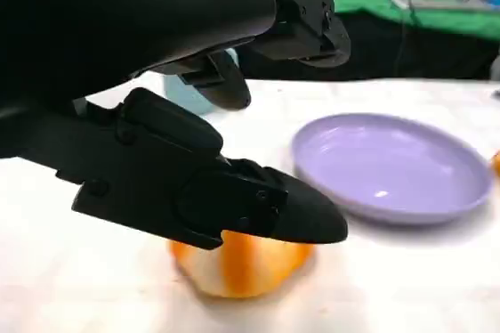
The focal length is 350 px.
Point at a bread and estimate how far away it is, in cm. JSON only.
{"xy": [251, 265], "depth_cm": 21.4}
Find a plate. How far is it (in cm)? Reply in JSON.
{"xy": [391, 168], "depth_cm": 37.7}
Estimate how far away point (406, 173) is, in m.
0.370
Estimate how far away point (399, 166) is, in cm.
38.2
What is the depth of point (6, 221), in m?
0.280
